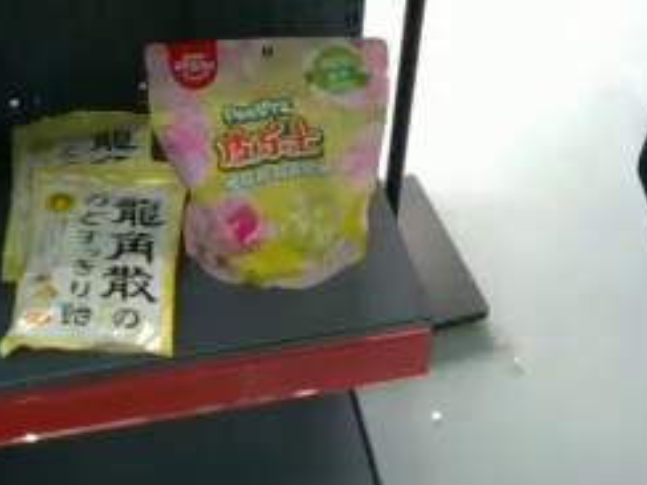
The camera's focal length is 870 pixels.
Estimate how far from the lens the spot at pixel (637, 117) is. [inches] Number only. 67.4
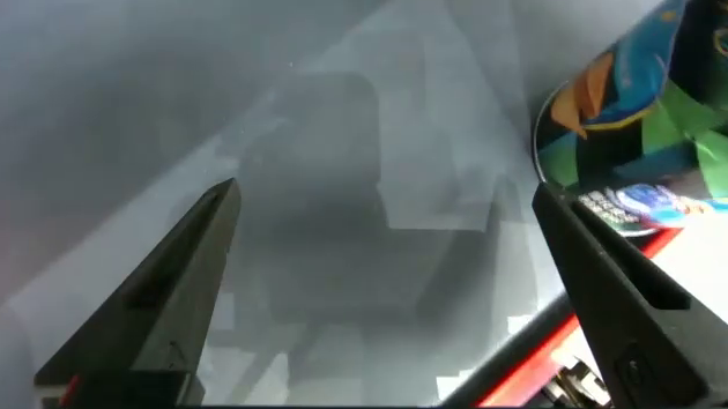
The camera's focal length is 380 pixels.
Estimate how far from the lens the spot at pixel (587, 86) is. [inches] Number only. 4.6
